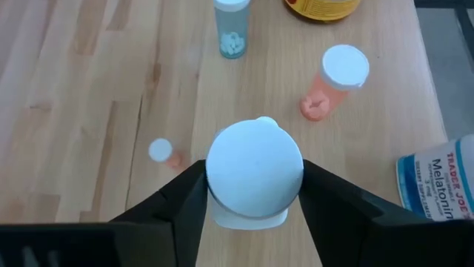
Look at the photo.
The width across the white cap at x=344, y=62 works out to 0.027 meters.
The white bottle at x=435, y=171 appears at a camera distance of 0.142 meters.
